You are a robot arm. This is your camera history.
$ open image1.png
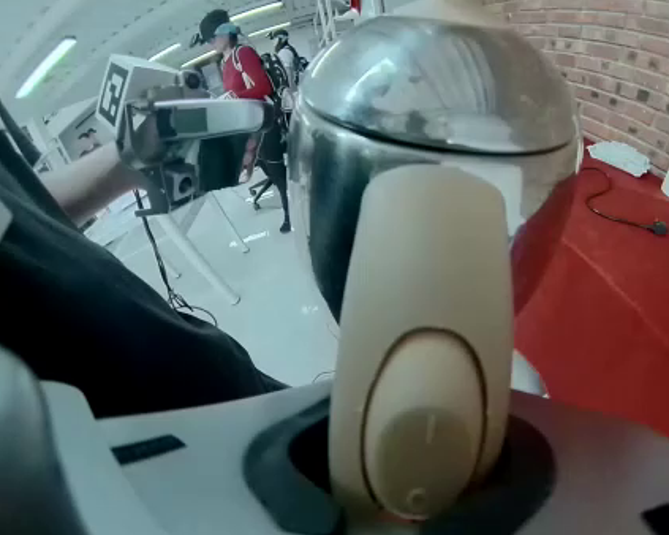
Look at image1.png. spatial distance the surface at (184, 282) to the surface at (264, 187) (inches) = 45.9
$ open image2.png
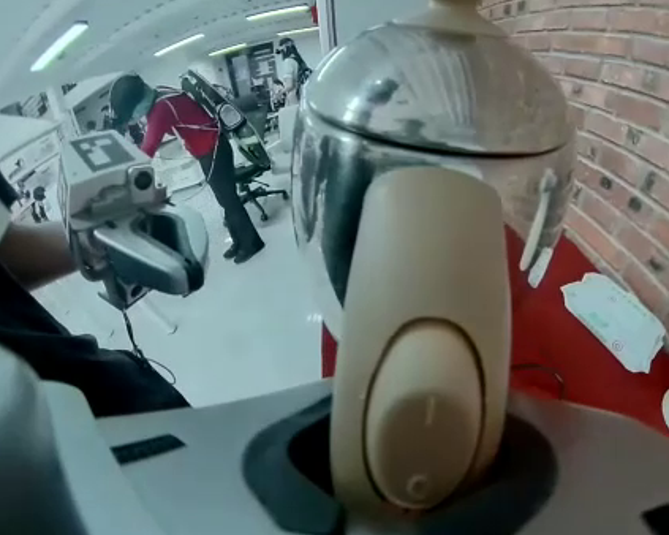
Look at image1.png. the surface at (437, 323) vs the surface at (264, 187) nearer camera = surface at (437, 323)
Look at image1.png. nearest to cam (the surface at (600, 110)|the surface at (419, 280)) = surface at (419, 280)
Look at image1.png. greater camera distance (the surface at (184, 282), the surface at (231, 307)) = surface at (184, 282)
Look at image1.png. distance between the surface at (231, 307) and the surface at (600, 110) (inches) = 82.4
